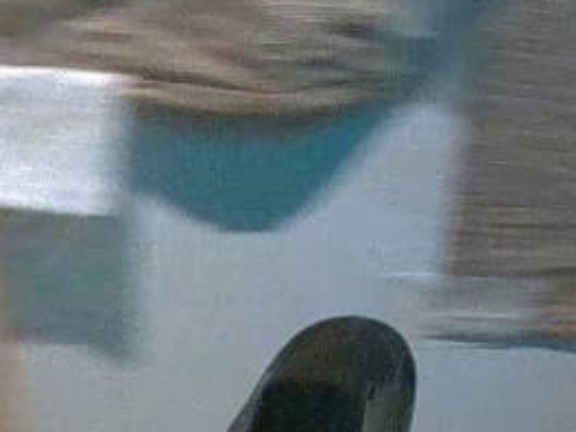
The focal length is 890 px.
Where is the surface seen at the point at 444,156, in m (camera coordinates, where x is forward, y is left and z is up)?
(0.391, -0.069, 0.026)

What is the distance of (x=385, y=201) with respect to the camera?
40.5cm

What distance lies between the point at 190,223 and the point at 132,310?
5.8 cm

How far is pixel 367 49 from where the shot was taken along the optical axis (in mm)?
348

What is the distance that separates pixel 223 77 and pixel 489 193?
0.417ft

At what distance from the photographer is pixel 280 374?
0.084 metres

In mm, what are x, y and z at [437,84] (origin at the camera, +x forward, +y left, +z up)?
(373, -63, 55)

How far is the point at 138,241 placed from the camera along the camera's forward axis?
1.378 feet

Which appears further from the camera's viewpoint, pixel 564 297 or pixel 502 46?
pixel 564 297

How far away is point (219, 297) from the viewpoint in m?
0.435

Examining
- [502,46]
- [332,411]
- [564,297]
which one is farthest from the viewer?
[564,297]

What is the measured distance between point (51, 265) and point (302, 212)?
4.61 inches

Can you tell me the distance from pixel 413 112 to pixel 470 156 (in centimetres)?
3.1

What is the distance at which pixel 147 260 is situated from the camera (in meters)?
0.426

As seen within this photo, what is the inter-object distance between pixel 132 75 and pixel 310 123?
0.075m

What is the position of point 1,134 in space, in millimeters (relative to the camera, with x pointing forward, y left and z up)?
(366, 107, 30)

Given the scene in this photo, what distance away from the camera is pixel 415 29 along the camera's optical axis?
34.7cm

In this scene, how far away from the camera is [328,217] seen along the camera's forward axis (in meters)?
0.410

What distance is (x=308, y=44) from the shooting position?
34.1 centimetres

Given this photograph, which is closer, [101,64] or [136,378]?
[101,64]

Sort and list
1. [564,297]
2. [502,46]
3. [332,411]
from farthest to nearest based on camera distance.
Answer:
[564,297] > [502,46] > [332,411]

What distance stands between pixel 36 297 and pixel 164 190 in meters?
0.087
